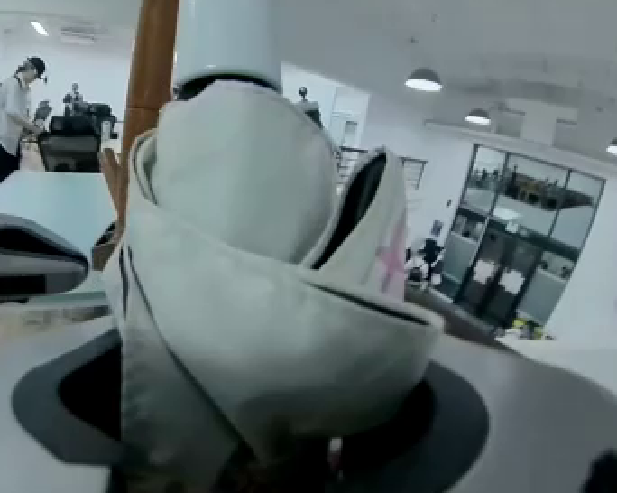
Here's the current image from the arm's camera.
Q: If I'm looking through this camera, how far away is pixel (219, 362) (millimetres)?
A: 69
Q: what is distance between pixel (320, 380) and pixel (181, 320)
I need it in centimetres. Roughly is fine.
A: 4
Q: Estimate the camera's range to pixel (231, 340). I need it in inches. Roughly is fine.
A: 3
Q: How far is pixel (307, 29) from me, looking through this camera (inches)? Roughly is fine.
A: 119
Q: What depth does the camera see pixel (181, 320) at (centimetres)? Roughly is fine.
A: 7
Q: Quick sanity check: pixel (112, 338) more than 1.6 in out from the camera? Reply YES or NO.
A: YES.
